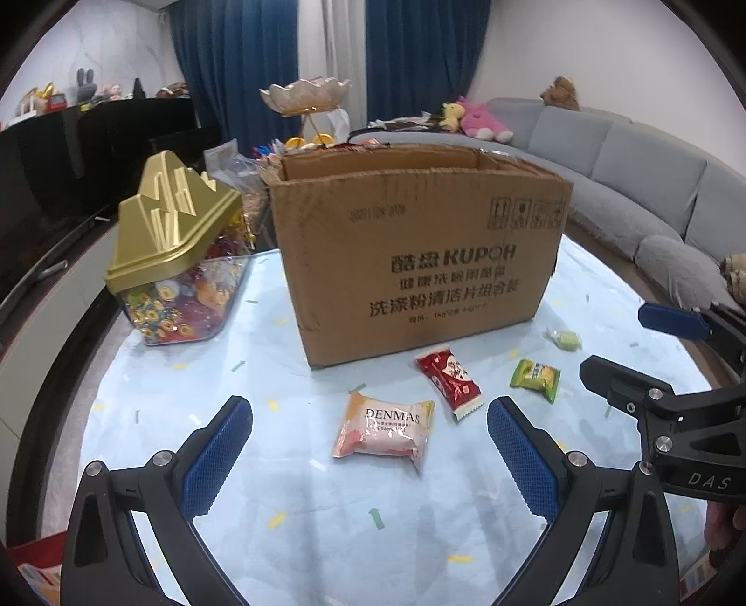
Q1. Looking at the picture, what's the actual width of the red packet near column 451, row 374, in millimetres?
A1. It's about 24mm across.

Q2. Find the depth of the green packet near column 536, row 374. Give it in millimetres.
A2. Maybe 202mm.

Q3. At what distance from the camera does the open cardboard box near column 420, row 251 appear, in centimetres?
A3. The camera is 18.3cm from the open cardboard box near column 420, row 251.

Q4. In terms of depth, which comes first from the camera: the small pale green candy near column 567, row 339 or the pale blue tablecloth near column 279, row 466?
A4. The pale blue tablecloth is closer.

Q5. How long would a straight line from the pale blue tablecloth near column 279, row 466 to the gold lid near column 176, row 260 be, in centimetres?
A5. Best guess: 18.7cm.

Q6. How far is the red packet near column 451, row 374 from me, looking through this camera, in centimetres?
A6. About 20.3cm from the camera.

